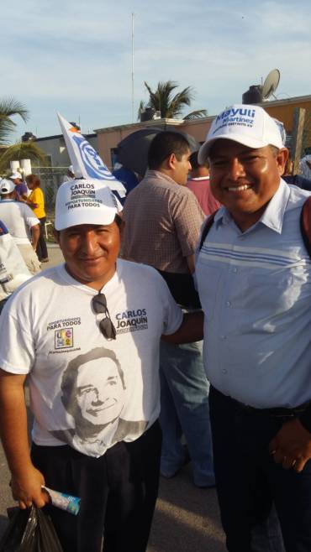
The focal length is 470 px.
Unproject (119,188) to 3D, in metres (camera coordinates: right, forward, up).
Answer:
(-0.23, 2.95, 0.55)

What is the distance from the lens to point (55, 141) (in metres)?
29.1

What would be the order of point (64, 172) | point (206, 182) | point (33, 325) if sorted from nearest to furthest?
point (33, 325) < point (206, 182) < point (64, 172)

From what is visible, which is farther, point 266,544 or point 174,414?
point 174,414

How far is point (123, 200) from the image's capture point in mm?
3643

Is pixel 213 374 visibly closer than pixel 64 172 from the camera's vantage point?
Yes

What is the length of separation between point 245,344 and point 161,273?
1.13m

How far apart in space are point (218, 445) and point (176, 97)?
81.3 ft

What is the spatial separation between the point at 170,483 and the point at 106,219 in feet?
6.89

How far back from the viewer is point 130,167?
411cm

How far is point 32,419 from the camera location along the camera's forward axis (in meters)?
3.85

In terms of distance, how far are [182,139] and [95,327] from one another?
1.71 m

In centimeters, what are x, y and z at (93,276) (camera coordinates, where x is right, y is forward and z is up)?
(-23, 173, 0)

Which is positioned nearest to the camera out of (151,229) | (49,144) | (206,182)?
(151,229)

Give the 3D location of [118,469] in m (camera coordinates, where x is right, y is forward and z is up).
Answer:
(-0.14, 1.83, -0.76)

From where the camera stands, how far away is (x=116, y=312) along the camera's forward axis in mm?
1754

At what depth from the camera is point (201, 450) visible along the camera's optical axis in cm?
295

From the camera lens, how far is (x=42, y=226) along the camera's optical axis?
463 inches

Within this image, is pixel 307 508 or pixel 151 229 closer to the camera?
pixel 307 508

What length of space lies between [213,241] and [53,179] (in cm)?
2176

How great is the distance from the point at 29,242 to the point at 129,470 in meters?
4.78

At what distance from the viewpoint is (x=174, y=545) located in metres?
2.55

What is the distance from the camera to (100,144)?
21953 millimetres
